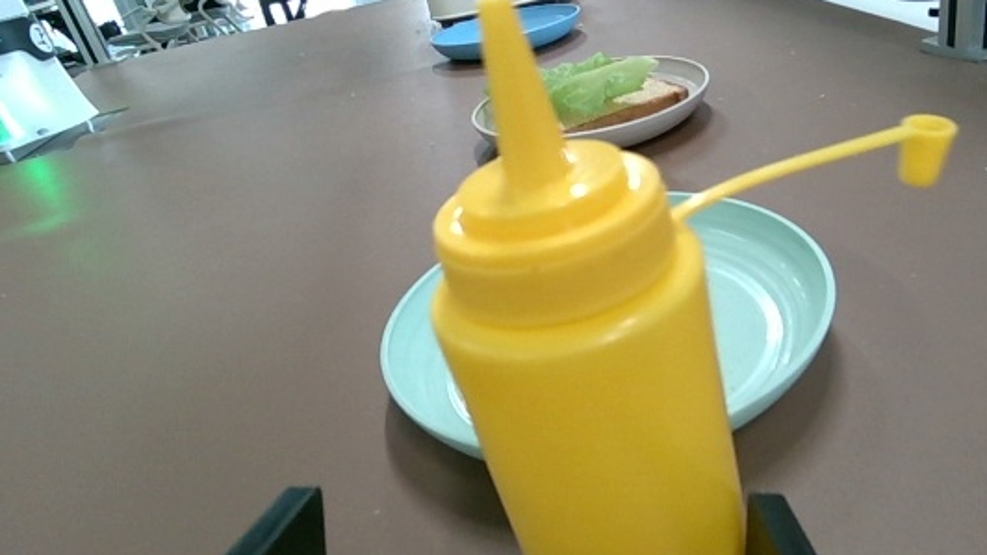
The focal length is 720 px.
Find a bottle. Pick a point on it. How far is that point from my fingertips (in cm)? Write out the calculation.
Where the fingertips would meet: at (541, 507), depth ≈ 16.4 cm
Bottle: at (585, 411), depth ≈ 10.4 cm
Ahead = object depth − fingertip depth = 10.4 − 16.4 = -6.0 cm
Right of the fingertips ≈ 1.0 cm
Down from the fingertips ≈ -3.6 cm
Straight-line distance = √(ahead² + right² + down²) = √((-6.0)² + 1.0² + (-3.6)²) = 7.1 cm
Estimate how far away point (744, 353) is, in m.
0.295
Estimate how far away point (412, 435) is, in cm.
30.2
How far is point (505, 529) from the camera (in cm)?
24.9
